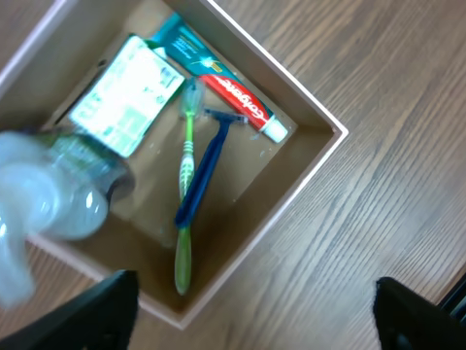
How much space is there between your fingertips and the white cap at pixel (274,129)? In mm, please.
218 mm
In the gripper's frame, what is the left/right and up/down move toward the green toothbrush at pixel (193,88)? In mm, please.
left by 53 mm / up by 20 mm
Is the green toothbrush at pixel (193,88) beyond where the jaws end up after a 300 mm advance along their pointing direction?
no
